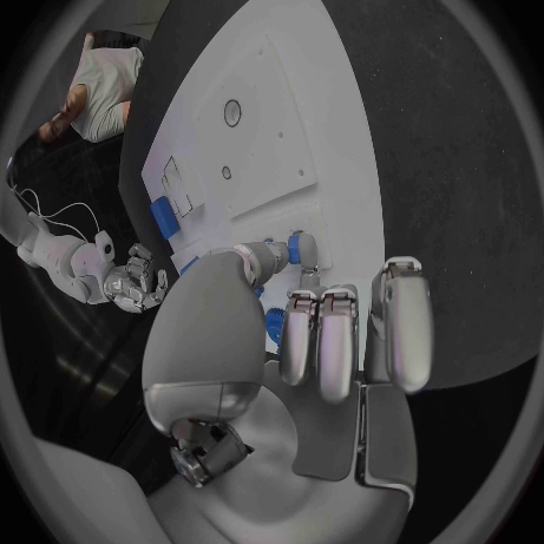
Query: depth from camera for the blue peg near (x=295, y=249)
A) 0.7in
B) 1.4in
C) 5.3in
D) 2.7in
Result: C
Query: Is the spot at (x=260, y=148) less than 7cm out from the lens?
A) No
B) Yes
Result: A
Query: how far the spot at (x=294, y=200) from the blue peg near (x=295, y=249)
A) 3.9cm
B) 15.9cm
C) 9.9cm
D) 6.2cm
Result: A
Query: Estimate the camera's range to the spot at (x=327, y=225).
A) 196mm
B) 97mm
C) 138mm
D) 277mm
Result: C
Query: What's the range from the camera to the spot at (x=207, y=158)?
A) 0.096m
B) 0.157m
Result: B
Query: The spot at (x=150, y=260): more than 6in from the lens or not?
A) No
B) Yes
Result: B
